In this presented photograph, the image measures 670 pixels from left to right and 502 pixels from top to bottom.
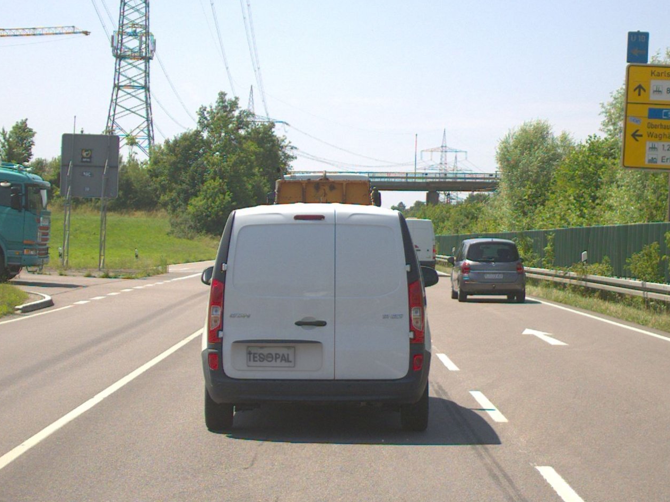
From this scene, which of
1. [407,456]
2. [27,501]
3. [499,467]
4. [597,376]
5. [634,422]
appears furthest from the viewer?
[597,376]

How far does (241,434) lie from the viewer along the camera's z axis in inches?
550

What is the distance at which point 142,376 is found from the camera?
19792 millimetres

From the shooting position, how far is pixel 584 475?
1182 centimetres

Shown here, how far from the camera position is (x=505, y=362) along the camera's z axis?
74.1 feet

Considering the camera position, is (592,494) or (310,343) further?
(310,343)

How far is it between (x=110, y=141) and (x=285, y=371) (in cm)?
6082

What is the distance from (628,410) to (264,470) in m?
5.43

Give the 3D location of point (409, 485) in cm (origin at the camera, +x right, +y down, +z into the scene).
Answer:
(46, 145, 1129)

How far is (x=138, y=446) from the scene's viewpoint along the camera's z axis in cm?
1340

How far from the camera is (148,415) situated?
15463mm

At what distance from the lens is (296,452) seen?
1306cm

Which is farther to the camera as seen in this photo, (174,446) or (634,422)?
(634,422)

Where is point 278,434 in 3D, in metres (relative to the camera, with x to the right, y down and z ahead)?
(-0.44, 1.42, 14.08)

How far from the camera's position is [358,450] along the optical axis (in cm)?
1312

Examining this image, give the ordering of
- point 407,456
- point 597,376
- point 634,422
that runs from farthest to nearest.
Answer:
1. point 597,376
2. point 634,422
3. point 407,456

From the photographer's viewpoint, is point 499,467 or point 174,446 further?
point 174,446

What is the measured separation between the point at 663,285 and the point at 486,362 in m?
14.5

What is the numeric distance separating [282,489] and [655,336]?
18764 millimetres

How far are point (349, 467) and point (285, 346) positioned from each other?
160cm

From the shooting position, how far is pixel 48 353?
23516mm

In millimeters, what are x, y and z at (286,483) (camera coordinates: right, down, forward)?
(-306, 1449, 11386)

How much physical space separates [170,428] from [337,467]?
2757 mm
